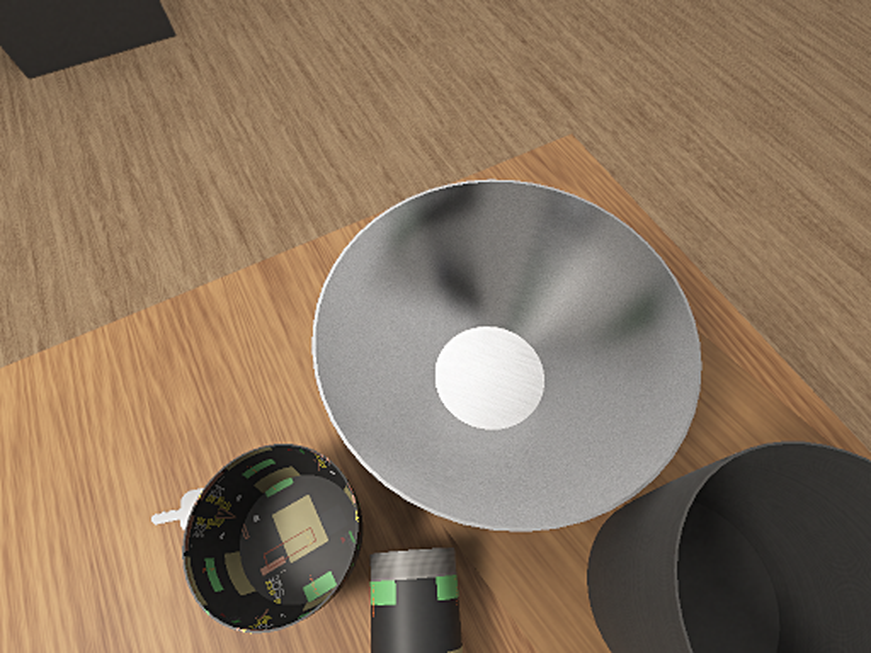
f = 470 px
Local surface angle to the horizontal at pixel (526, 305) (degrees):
46°
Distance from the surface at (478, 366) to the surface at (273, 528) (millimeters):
192 mm
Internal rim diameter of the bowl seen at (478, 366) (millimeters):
239 mm
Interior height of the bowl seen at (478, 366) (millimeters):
93 mm
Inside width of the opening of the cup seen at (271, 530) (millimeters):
97 mm
